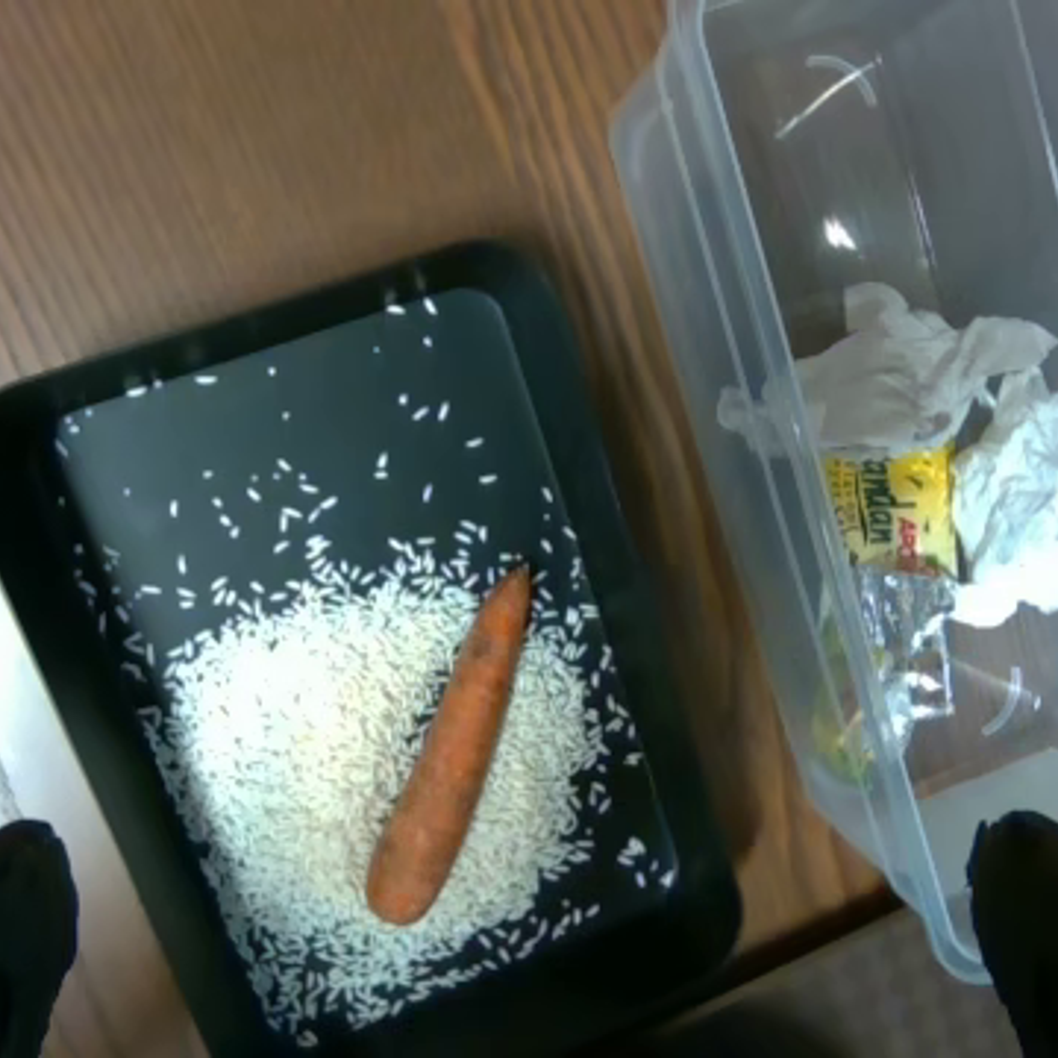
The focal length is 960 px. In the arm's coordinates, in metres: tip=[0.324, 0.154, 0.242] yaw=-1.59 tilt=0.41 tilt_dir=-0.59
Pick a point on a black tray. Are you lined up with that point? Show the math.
Black tray: at (151, 430)
Spot straight below the gripper: (350, 546)
Offset right in the picture ≈ -0.066 m
Offset up in the picture ≈ 0.041 m
Picture right, in the arm's axes = (cos(yaw), sin(yaw)) = (cos(-1.59), sin(-1.59)) = (-0.019, -1.000)
Picture up, in the arm's axes = (-sin(yaw), cos(yaw)) = (1.000, -0.019)
Move = offset right × picture right + offset up × picture up = -0.066 × (-0.019, -1.000) + 0.041 × (1.000, -0.019) = (0.042, 0.065) m
Goal = tip + move = (0.324, 0.154) + (0.042, 0.065) = (0.366, 0.219) m
Length of the move = √(0.042² + 0.065²) = 0.077 m
Lined up (within 0.02 m)? 0.077 ≥ 0.02, so no
